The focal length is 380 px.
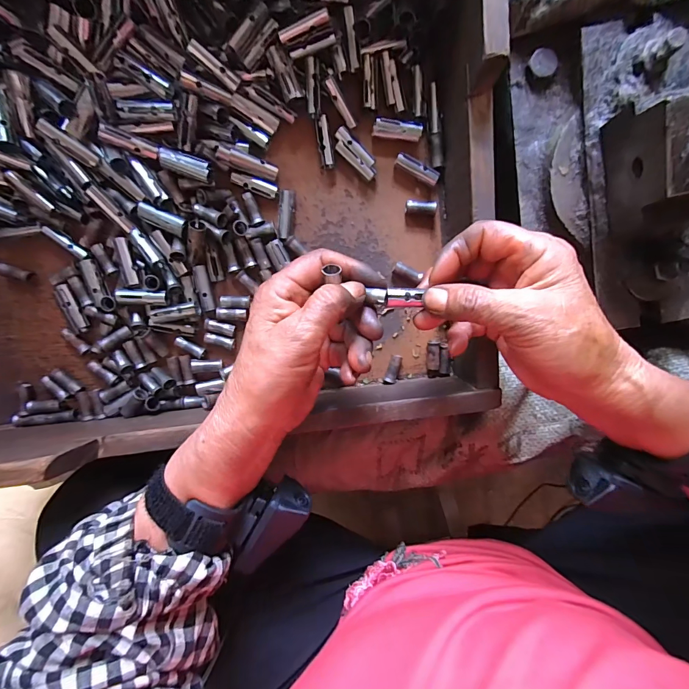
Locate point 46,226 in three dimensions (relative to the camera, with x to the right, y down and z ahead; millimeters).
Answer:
(-227, -90, 287)

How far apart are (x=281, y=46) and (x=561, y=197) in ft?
0.749

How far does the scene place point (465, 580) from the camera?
1.039 feet

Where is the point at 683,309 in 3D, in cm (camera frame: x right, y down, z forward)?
(24.7, -2.6, 27.4)

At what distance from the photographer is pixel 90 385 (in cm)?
32.0

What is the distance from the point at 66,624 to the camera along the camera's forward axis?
0.216m

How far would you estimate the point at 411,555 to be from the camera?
0.376 metres

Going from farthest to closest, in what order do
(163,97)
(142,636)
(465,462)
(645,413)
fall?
(465,462) → (163,97) → (142,636) → (645,413)

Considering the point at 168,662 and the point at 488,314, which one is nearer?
the point at 488,314

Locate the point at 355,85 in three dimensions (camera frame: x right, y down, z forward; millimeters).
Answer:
(8, -197, 285)

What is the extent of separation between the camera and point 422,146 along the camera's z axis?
0.998 feet

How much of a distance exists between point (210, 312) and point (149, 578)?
0.188 metres

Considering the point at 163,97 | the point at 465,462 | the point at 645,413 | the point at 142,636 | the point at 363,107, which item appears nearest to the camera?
the point at 645,413

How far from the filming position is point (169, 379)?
0.309 metres

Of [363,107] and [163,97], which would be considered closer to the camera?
[163,97]

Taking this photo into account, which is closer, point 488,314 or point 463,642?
point 488,314

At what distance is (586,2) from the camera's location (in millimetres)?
239

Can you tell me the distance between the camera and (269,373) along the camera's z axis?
20.7 centimetres

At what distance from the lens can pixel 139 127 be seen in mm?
270

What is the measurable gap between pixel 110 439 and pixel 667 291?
1.377 feet

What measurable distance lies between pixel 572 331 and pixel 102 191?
0.322 m

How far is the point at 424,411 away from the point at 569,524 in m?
0.272
